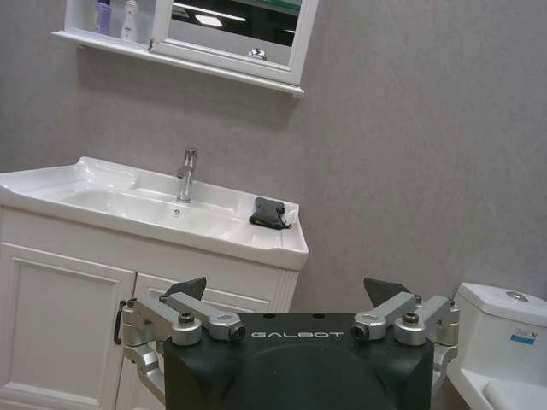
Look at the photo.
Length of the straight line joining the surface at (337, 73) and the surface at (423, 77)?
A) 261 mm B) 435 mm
A
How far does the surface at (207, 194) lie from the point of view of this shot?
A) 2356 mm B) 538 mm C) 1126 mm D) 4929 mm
C
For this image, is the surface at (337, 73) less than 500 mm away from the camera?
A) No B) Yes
A
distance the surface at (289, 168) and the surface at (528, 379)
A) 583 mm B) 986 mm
B
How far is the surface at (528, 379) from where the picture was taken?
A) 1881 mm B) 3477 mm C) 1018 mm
C
